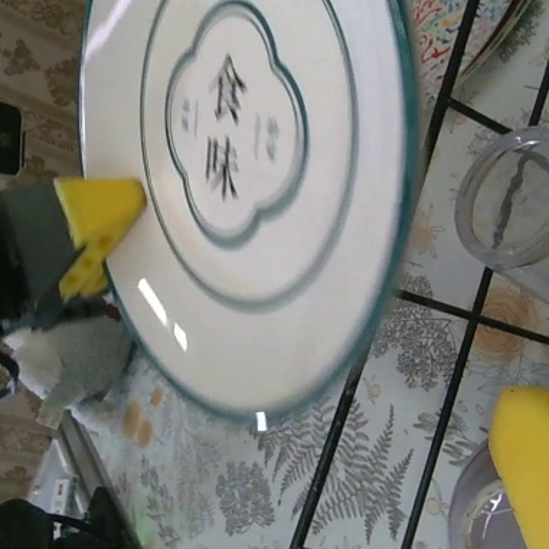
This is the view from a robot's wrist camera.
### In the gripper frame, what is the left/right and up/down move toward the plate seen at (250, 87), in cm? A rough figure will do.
The gripper should go 2 centimeters to the right and 3 centimeters up.

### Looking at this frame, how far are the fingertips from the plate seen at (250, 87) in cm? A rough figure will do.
12 centimeters from the fingertips.

